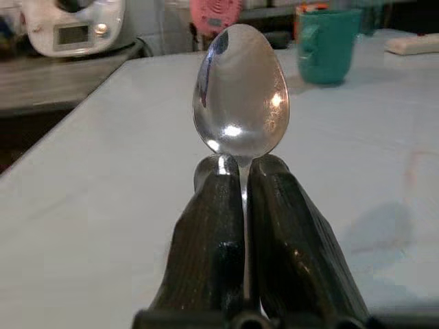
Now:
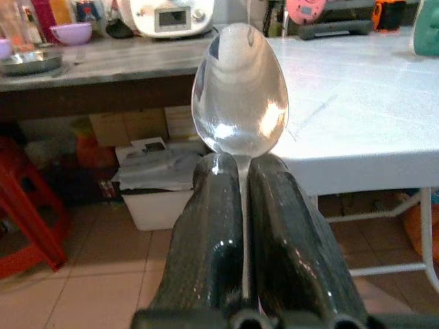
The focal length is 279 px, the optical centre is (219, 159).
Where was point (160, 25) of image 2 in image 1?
[60, 42]
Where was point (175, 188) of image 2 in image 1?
hidden
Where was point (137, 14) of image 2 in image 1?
[33, 30]
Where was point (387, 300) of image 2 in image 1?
out of view
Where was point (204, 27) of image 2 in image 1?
[110, 43]
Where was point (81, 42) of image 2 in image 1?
out of view
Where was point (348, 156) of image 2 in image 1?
out of view
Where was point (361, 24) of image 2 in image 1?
[276, 36]
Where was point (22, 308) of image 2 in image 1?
out of view
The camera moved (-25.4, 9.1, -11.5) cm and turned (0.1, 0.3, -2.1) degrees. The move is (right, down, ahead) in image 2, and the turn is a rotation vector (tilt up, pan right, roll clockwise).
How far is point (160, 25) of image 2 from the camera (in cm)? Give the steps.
Match in image 1: (60, 42)
Lens distortion: small
Corrected for the turn = (60, 42) rotated by (-0.1, -0.3, 2.1) degrees = (63, 36)
Parallax in x = 63 - 160 = -97 px
Pixels from centre = 63 - 219 = -156 px
Depth = (focal length · move right - pixels from centre · move ahead) / parallax = (279 · (-25.4) - (-156) · (-11.5)) / (-97) = (-7086.6 - 1794) / (-97) = -8880.6 / (-97) = 91.6 cm
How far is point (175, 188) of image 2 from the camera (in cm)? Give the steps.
Match in image 1: hidden, so can't triangulate
Depth by eye ≈ 102.5 cm
